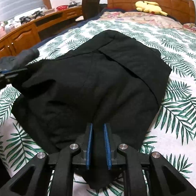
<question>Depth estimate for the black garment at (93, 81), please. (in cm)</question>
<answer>The depth is 14.1 cm.</answer>
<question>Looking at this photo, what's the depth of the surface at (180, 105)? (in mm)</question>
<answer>The camera is 178 mm from the surface at (180, 105).</answer>
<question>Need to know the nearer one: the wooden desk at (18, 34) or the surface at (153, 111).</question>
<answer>The surface at (153, 111).</answer>
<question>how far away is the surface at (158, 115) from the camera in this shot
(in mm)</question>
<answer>About 175 mm.</answer>
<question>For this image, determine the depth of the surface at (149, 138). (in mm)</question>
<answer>Somewhere near 147 mm.</answer>
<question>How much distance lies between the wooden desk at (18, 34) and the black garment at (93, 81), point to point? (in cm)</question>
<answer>Roughly 126.7 cm in a straight line.</answer>
